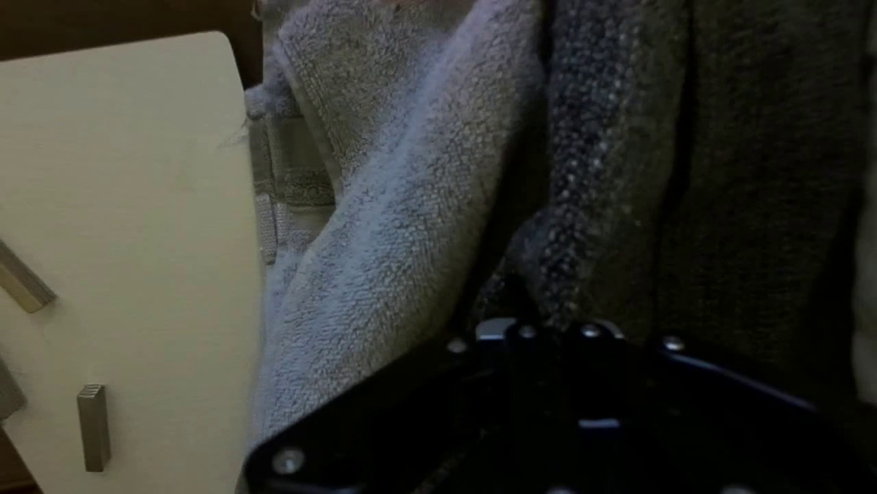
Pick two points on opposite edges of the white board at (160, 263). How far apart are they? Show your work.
Actual span: about 12.8 cm
Edges: (25, 263), (258, 263)
Apparent span = 258 - 25 = 233 px
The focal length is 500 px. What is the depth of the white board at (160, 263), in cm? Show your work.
Distance = focal length * actual span / apparent span = 500 * 12.8 / 233 = 27.5 cm
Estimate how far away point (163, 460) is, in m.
0.333
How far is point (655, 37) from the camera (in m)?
0.152
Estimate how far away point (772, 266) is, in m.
0.233
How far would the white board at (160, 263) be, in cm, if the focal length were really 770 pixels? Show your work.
Distance = focal length * actual span / apparent span = 770 * 12.8 / 233 = 42.3 cm
